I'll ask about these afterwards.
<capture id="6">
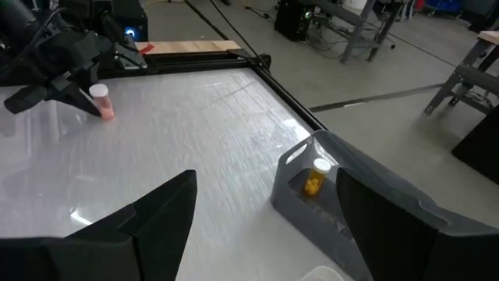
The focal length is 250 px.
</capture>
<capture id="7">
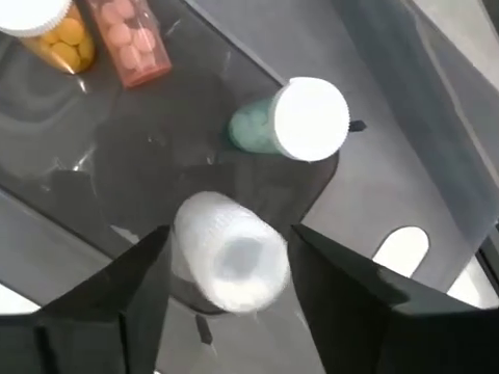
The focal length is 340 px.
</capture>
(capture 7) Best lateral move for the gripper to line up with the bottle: left.
